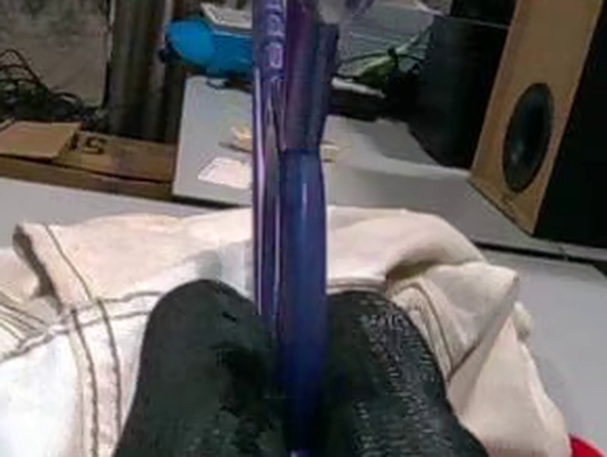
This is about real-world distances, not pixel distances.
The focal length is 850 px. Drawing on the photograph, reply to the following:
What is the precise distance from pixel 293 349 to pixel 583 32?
2.659ft

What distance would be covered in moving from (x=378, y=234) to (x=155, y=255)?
83 mm

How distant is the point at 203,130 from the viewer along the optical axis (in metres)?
1.061

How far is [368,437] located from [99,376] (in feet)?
0.362

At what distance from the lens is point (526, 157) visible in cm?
90.5

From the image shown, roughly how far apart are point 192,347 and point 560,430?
28.1cm

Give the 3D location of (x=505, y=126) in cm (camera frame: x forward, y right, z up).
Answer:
(98.0, 22.2, 11.4)

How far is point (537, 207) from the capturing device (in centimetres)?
85.5

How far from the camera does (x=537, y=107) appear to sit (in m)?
0.906

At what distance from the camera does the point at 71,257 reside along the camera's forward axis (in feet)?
0.960

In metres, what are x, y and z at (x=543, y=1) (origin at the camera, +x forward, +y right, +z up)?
(0.936, 0.250, 0.240)

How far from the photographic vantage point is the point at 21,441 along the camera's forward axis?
0.150 meters

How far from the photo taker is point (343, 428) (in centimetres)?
7.3

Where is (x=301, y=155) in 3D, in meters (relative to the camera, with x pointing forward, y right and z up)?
(0.094, -0.001, 0.008)

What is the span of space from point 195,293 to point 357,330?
1.8 cm

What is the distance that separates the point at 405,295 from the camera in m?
0.266

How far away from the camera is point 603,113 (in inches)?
32.45
